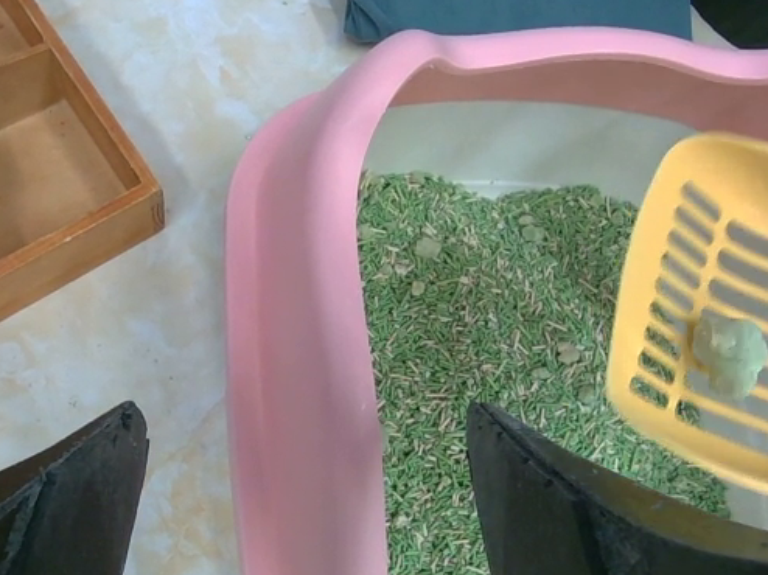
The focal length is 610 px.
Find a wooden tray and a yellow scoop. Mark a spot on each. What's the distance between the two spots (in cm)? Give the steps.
Wooden tray: pixel (41, 188), depth ≈ 30.8 cm
Yellow scoop: pixel (711, 240), depth ≈ 20.1 cm
Difference in the image plane ≈ 27.4 cm
Depth difference = 30.8 - 20.1 = 10.7 cm
Straight-line distance = sqrt(difference in the image plane^2 + depth difference^2) = sqrt(27.4^2 + 10.7^2) = 29.4 cm
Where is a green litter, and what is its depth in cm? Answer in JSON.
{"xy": [490, 294], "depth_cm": 31.3}
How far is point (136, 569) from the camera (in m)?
0.283
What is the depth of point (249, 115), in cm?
34.2
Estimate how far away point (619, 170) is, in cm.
33.6
